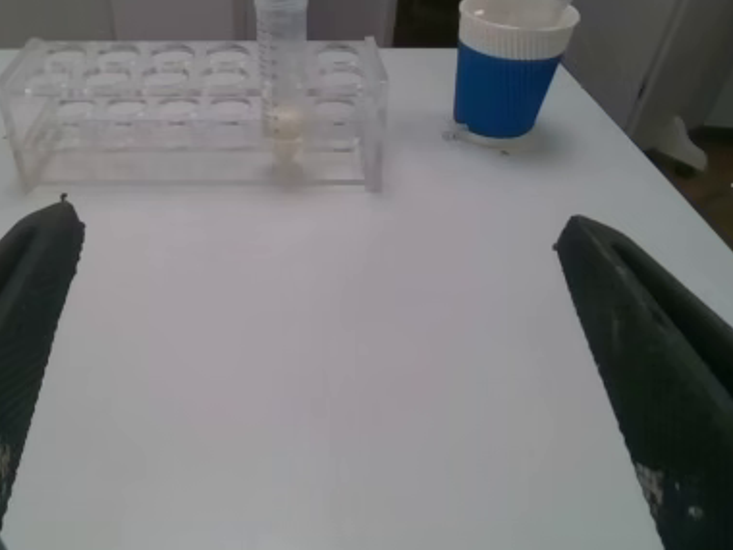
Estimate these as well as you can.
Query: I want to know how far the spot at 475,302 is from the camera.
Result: ~345 millimeters
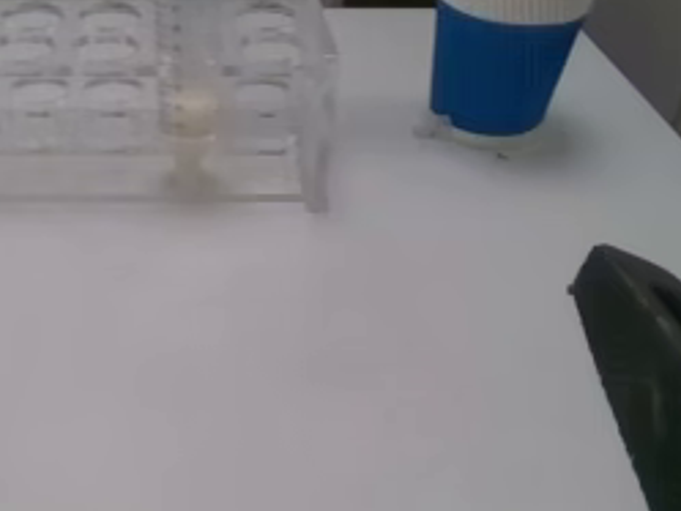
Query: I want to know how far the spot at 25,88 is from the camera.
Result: ~379 millimeters
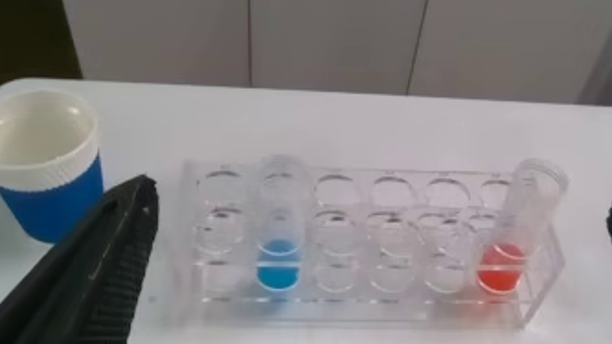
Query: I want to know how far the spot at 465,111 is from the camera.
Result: ~555 millimeters
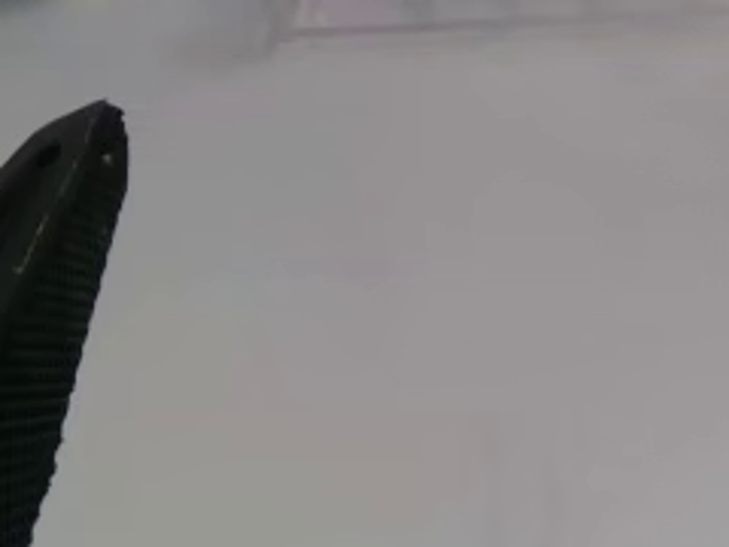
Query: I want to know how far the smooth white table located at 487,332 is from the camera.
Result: ~293 millimeters
